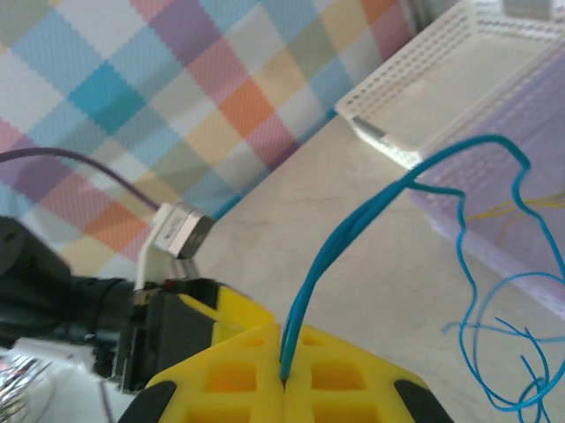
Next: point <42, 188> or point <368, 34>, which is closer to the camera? point <42, 188>
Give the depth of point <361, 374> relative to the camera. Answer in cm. 7
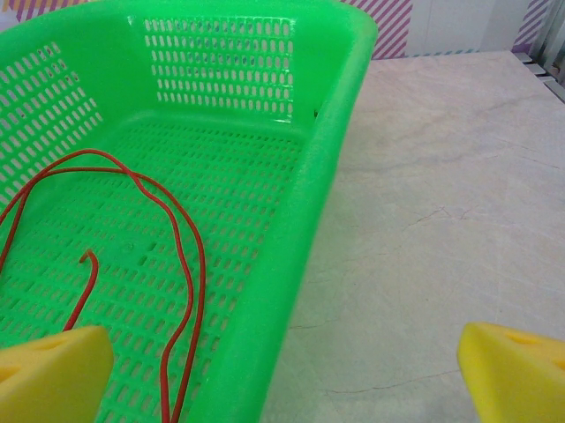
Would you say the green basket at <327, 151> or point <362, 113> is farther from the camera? point <362, 113>
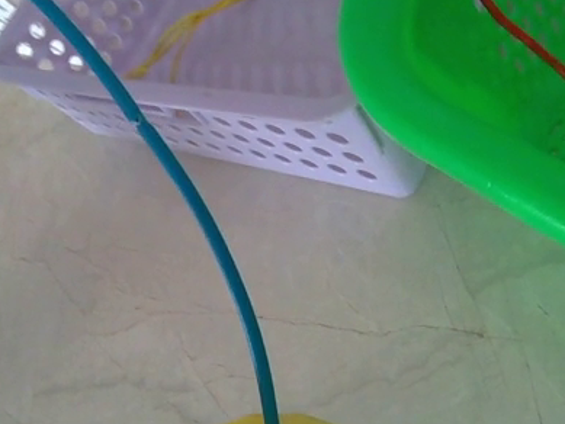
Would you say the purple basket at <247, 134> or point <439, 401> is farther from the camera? purple basket at <247, 134>
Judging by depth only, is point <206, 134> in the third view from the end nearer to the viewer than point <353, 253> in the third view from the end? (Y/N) N
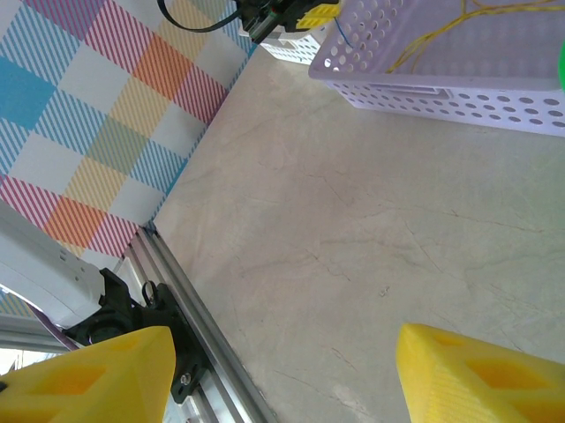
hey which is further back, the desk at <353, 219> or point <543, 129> desk at <353, 219>
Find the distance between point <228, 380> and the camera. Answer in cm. 40
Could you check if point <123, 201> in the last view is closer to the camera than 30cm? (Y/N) N
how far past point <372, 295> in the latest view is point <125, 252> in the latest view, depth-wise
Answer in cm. 43
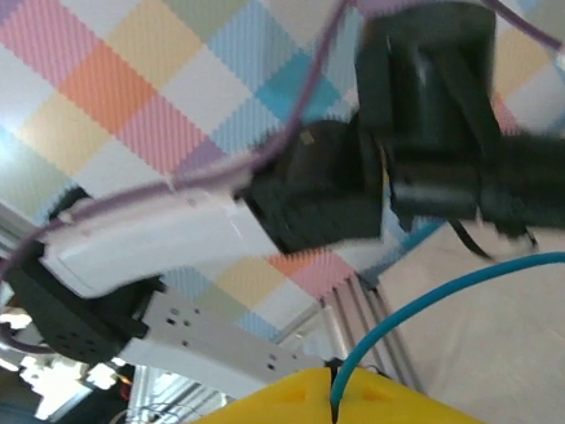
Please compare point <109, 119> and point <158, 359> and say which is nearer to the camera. point <158, 359>
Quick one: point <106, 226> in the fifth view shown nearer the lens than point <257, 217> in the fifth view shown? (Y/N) N
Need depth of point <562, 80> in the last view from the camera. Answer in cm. 73
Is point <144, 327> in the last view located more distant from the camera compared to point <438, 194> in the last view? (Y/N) Y
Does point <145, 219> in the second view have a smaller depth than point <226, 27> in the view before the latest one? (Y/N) Y
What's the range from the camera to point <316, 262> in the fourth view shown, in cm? 38
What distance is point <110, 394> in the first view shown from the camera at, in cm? 59
